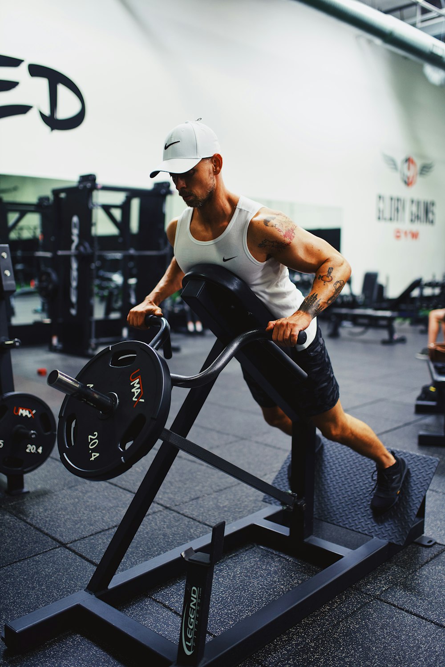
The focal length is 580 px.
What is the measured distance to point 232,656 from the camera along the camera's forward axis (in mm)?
1437

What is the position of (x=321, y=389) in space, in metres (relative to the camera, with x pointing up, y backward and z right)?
(-0.18, -1.86, 0.32)

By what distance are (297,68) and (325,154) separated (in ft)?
4.49

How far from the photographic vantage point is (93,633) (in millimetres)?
1610

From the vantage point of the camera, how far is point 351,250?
9.93 metres

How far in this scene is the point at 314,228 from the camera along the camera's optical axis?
365 inches

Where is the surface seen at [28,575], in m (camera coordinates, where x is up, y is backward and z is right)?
(-0.78, -1.89, -0.63)

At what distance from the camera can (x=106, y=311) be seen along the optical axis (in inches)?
281

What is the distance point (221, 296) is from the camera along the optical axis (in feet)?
5.53

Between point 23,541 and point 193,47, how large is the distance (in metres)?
6.90

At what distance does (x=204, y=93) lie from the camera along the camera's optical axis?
7555mm

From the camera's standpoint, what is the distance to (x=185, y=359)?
5.77m

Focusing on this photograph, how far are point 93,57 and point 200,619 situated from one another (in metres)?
6.50

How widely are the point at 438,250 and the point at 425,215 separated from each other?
0.89 metres

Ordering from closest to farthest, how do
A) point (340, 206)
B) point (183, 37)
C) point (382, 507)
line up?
point (382, 507), point (183, 37), point (340, 206)

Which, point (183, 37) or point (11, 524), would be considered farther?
point (183, 37)

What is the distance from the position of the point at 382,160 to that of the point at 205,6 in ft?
14.5

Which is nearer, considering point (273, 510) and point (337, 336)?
point (273, 510)

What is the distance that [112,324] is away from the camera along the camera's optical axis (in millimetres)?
6816

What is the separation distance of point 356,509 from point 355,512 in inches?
0.6

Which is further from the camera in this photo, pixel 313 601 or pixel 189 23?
pixel 189 23

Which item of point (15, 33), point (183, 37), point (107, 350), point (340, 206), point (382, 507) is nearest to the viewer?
point (107, 350)

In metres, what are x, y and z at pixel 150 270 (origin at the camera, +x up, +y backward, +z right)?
(0.66, -6.06, -0.75)
